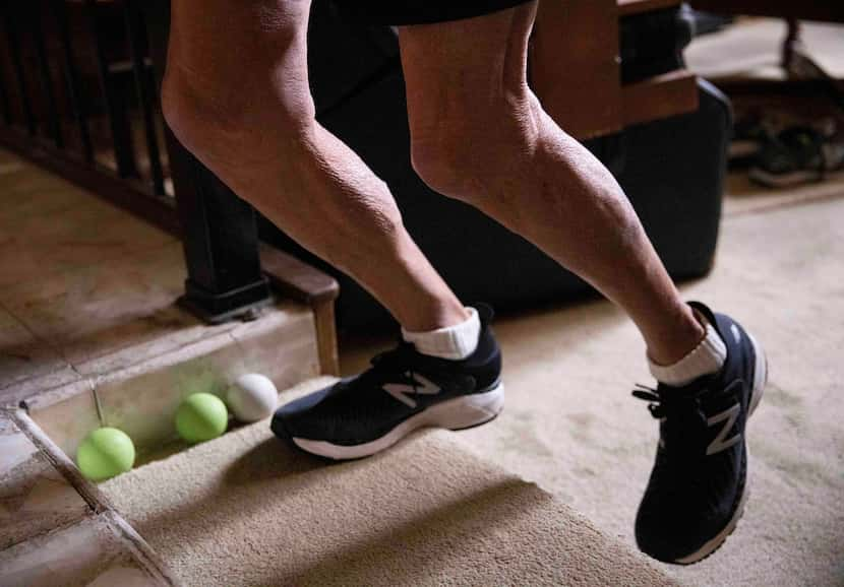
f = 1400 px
(1) Determine the physical width of the black running shoe seen at (701, 452).
Solution: 0.1m
(2) Can you tell me whether the white ball seen at (252, 397) or the white ankle sock seen at (694, 360) is closer to the camera?
Solution: the white ankle sock
(3) Is the width of the white ball seen at (252, 397) above 0.03m?
Solution: yes
(4) What distance separates the black running shoe seen at (701, 452) from the camera?
Solution: 1.5m
